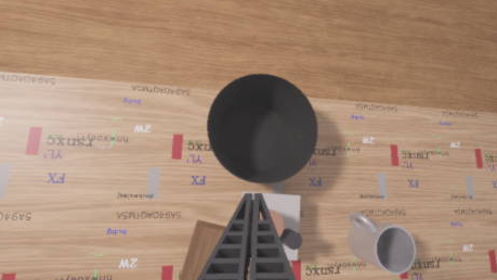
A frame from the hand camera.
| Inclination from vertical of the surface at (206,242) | 90 degrees |
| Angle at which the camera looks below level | 78 degrees |
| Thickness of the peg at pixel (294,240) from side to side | 2.5 cm |
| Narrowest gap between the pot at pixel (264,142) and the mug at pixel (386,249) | 12.6 cm |
